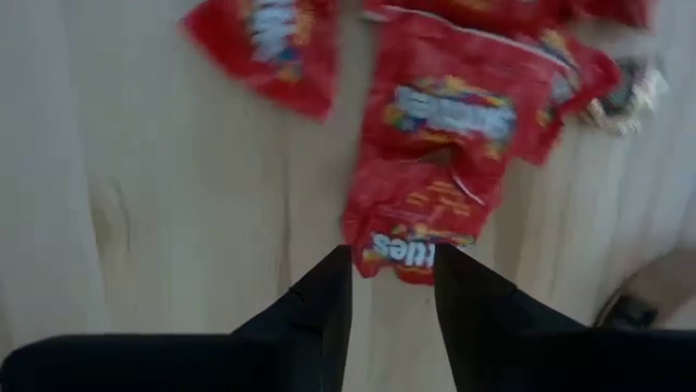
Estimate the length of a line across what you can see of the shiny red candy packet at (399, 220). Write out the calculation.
True size ≈ 7.1 cm
Endpoints: (344, 213), (479, 231)
Apparent size = √((479 - 344)² + (231 - 213)²) = 136 px
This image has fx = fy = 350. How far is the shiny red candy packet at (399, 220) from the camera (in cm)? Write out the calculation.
Distance = focal length · true size / apparent size = 350 · 7.1 / 136 = 18.3 cm
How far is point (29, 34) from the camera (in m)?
0.141
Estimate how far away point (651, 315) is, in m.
0.215
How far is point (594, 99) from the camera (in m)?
0.173
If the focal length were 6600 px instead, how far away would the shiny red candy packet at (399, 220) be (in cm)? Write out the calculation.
Distance = focal length · true size / apparent size = 6600 · 7.1 / 136 = 344.6 cm
